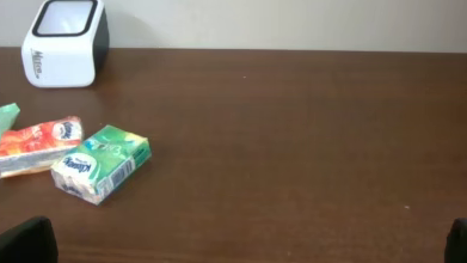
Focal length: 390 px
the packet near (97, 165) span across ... 7.2 cm.
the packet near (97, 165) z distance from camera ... 33.2 cm.
